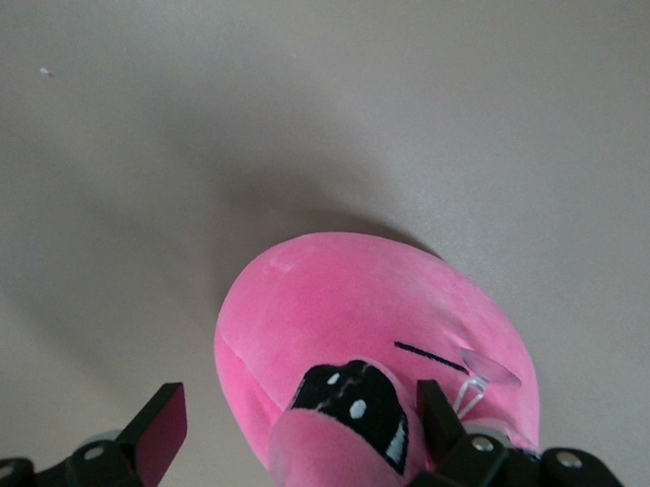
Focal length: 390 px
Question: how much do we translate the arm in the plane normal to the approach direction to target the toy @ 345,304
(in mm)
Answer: right: 21 mm, then up: 22 mm

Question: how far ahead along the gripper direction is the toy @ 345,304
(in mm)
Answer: 52 mm

